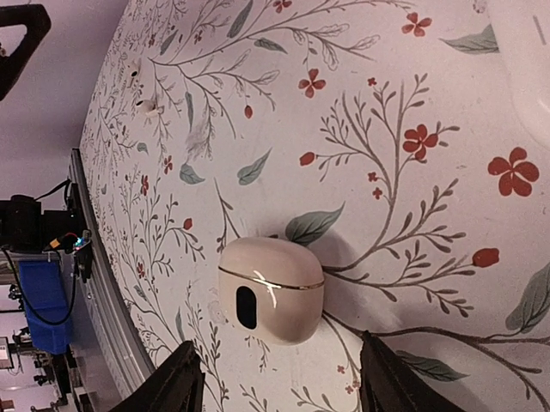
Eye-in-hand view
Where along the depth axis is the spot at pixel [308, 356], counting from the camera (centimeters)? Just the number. 12.2
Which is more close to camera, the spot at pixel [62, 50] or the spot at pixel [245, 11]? spot at pixel [245, 11]
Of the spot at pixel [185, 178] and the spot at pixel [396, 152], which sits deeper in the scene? spot at pixel [185, 178]
